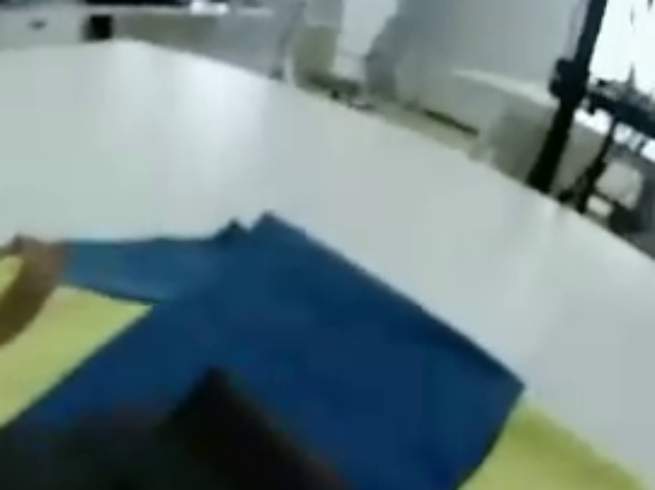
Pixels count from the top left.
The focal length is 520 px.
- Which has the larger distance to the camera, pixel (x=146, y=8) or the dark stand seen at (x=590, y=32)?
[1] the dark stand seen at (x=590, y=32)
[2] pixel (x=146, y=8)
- [2]
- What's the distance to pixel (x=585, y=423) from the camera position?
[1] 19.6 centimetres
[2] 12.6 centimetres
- [1]
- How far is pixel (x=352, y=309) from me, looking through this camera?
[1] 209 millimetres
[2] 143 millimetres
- [1]
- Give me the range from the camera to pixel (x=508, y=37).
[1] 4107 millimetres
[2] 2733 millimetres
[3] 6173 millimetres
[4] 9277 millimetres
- [1]
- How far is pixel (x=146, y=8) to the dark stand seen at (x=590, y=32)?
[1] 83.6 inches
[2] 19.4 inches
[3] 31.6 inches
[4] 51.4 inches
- [1]
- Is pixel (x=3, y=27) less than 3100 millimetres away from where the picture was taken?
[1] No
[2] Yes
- [2]
